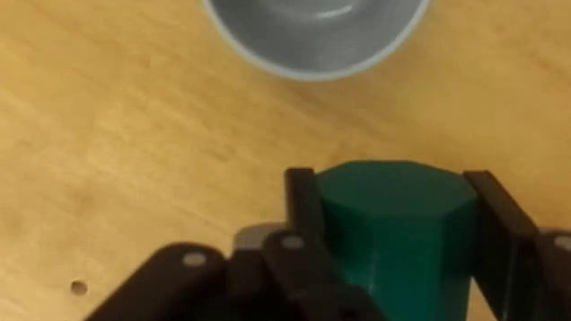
Q1. From the camera's point of view, is the dark green block located at [404, 259] or the surface at [323, 299] farther away?
A1. the dark green block located at [404, 259]

Q2. From the camera's point of view, is the grey measuring cup located at [311, 59] or the surface at [267, 75] farther away?
A2. the surface at [267, 75]

Q3. From the camera's point of view, is the surface at [526, 303] or the surface at [190, 115] farther away?
A3. the surface at [190, 115]

Q4. From the camera's point of view, is the surface at [21, 187] or the surface at [367, 20] farther away?
A4. the surface at [21, 187]

Q5. depth of the surface at [464, 112]
In centimetres, please.
A5. roughly 31.4 centimetres

Q6. Can you measure the grey measuring cup located at [311, 59] to the dark green block located at [404, 259] (centimetres)?
A6. roughly 13.0 centimetres

Q7. The surface at [323, 299] and the surface at [367, 20]: distance (centimetres)?
A7. roughly 19.5 centimetres

